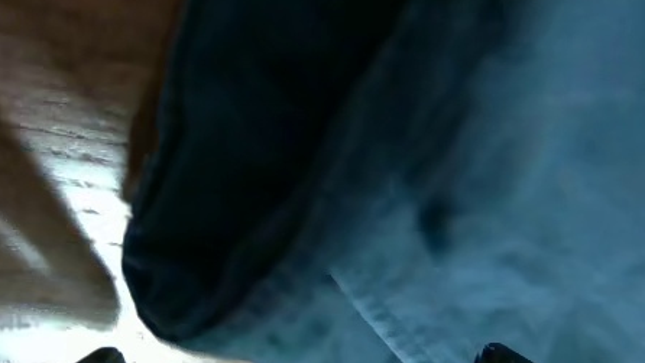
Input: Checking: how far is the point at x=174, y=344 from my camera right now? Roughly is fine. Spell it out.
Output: Ten centimetres
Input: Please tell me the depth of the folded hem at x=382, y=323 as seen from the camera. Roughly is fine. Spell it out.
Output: Thirteen centimetres
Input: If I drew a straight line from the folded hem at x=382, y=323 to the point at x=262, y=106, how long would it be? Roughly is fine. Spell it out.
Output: Seven centimetres
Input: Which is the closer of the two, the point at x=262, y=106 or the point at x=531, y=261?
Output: The point at x=262, y=106
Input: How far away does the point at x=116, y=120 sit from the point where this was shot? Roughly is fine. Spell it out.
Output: Eight centimetres
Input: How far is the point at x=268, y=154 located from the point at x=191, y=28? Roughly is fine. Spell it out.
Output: Three centimetres
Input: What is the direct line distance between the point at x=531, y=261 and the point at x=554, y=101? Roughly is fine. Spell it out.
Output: Five centimetres
